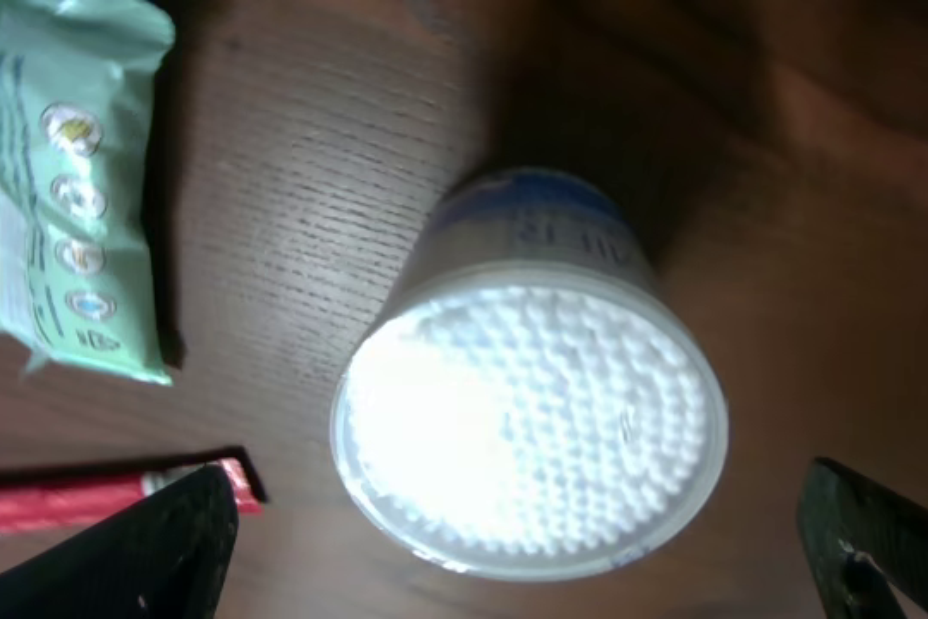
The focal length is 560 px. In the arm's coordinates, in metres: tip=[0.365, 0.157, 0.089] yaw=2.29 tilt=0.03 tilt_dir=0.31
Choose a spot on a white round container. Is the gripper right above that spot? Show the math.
White round container: pixel (530, 470)
Going straight down, the gripper lands at: (507, 438)
Offset right in the image ≈ 0.005 m
Offset up in the image ≈ -0.008 m
Image right, in the arm's axes = (cos(yaw), sin(yaw)) = (cos(2.29), sin(2.29)) = (-0.659, 0.752)
Image up, in the arm's axes = (-sin(yaw), cos(yaw)) = (-0.752, -0.659)
Move = offset right × image right + offset up × image up = 0.005 × (-0.659, 0.752) + (-0.008) × (-0.752, -0.659) = (0.003, 0.009) m
Goal = tip + move = (0.365, 0.157) + (0.003, 0.009) = (0.368, 0.166) m
Distance to move = √(0.003² + 0.009²) = 0.009 m
Lined up (within 0.02 m)? 0.009 < 0.02, so yes
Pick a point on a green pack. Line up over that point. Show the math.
Green pack: pixel (62, 57)
Going straight down, the gripper lands at: (507, 438)
Offset right in the image ≈ -0.104 m
Offset up in the image ≈ 0.068 m
Image right, in the arm's axes = (cos(yaw), sin(yaw)) = (cos(2.29), sin(2.29)) = (-0.659, 0.752)
Image up, in the arm's axes = (-sin(yaw), cos(yaw)) = (-0.752, -0.659)
Move = offset right × image right + offset up × image up = -0.104 × (-0.659, 0.752) + 0.068 × (-0.752, -0.659) = (0.017, -0.123) m
Goal = tip + move = (0.365, 0.157) + (0.017, -0.123) = (0.382, 0.034) m
Distance to move = √(0.017² + (-0.123)²) = 0.124 m
Lined up before moving (within 0.02 m)? 0.124 ≥ 0.02, so no
